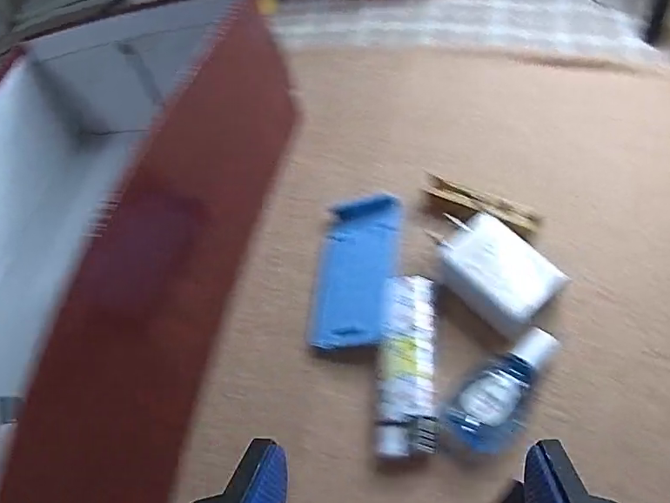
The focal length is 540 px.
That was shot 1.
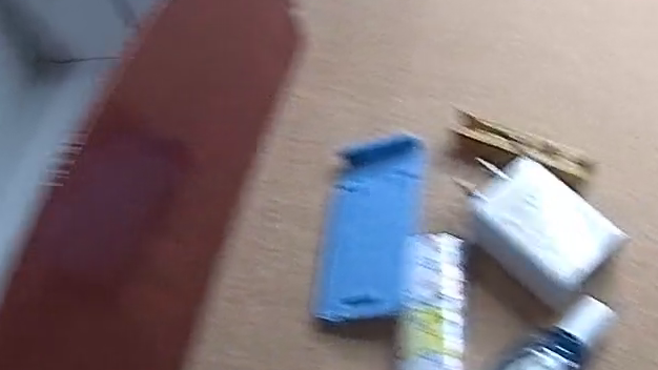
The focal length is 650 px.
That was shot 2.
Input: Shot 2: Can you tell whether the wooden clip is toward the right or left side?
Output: right
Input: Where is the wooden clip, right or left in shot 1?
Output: right
